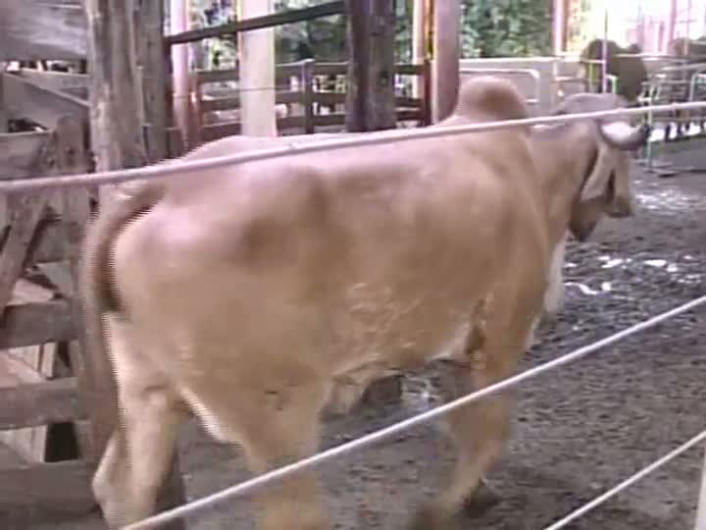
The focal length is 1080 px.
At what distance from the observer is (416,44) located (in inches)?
437

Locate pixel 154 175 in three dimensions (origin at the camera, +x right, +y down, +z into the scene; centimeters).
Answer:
(-22, -10, 117)

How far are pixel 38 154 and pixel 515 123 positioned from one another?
1.53m

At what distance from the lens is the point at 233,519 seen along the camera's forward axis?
9.39 feet

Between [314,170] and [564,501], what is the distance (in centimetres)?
133

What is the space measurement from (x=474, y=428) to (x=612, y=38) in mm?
12737

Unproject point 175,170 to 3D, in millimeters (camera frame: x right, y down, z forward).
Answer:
(-196, -104, 1187)

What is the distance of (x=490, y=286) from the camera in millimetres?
2646

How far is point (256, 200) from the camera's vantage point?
2.10m

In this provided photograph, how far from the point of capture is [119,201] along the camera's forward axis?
2.06 metres

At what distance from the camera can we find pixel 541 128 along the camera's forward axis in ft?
10.3

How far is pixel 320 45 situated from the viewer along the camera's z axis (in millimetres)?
12359

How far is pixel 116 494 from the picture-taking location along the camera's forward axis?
229cm

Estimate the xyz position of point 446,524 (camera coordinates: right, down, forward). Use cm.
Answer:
(24, 67, 276)

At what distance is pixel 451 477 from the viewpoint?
2.86 meters

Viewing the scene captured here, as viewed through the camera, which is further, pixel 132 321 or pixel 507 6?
pixel 507 6

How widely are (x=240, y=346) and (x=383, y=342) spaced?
479mm

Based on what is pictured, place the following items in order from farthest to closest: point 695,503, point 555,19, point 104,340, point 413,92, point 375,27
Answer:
point 555,19, point 413,92, point 375,27, point 695,503, point 104,340

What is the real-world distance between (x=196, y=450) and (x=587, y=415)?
1.34m

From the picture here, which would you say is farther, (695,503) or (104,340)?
(695,503)

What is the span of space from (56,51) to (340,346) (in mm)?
1069

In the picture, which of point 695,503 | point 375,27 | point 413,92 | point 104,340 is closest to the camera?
point 104,340
